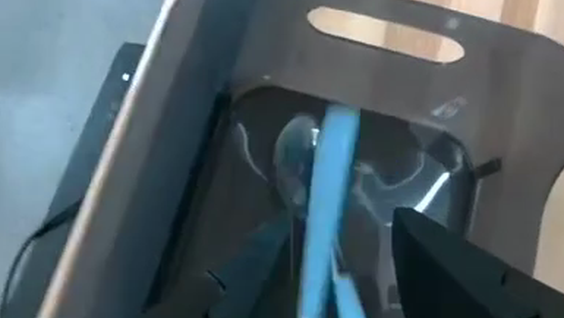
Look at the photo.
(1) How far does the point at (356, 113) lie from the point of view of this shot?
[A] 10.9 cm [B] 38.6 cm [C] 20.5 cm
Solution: C
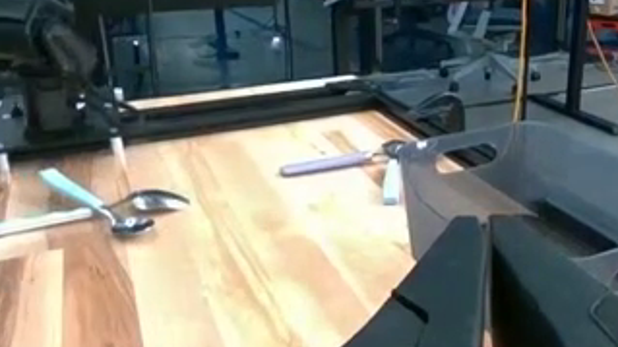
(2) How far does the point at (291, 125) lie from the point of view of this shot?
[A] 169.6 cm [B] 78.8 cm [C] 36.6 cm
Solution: B
